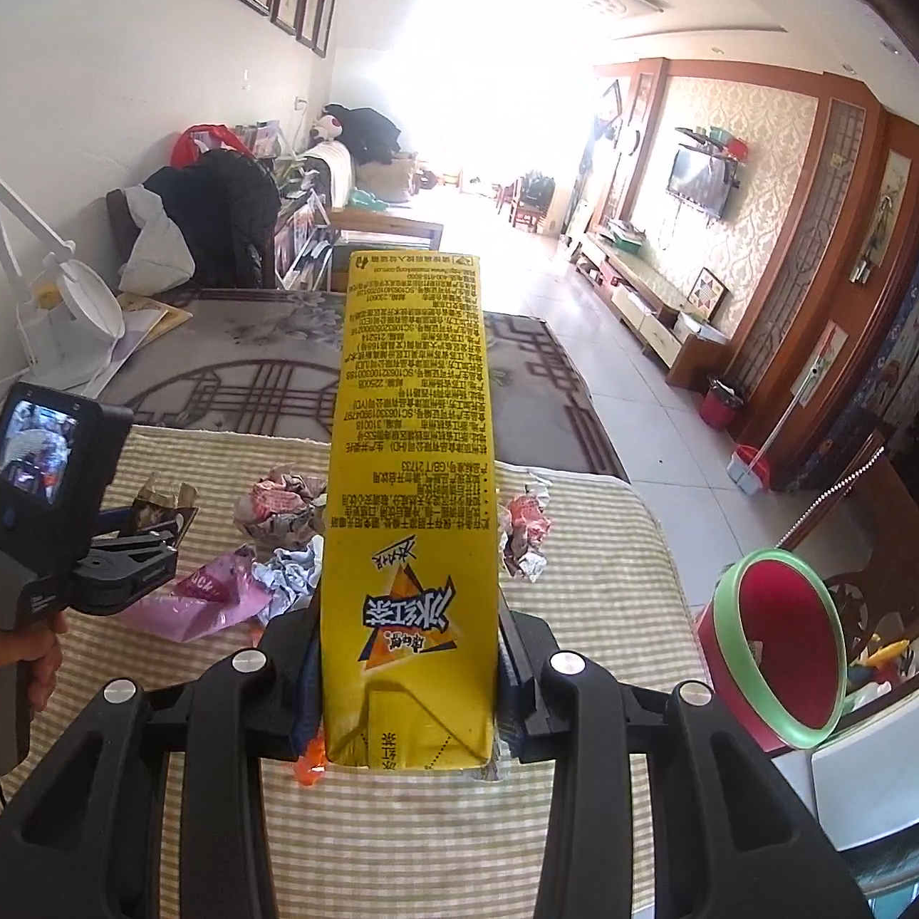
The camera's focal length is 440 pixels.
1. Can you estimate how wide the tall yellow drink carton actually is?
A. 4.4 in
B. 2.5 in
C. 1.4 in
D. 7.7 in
C
